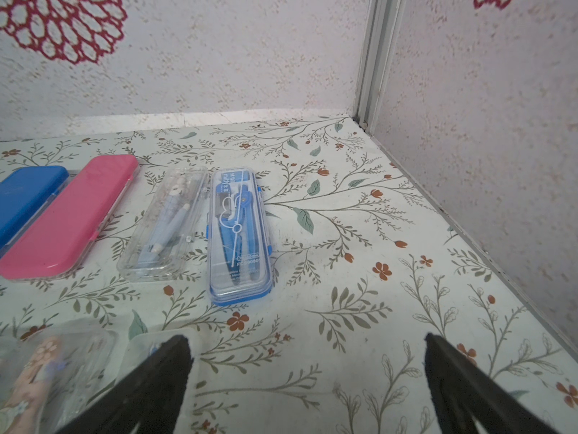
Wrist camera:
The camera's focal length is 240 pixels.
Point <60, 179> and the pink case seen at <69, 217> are 3.4 in apart.
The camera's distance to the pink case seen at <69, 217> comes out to 9.6 in.
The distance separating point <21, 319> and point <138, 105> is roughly 13.7 in.
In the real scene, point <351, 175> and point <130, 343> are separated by 10.8 in, point to point.
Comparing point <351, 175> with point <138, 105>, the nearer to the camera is point <351, 175>.
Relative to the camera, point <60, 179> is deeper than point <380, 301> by 3.9 in.
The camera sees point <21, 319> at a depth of 7.5 in.
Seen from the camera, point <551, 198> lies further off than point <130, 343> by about 1.4 in.
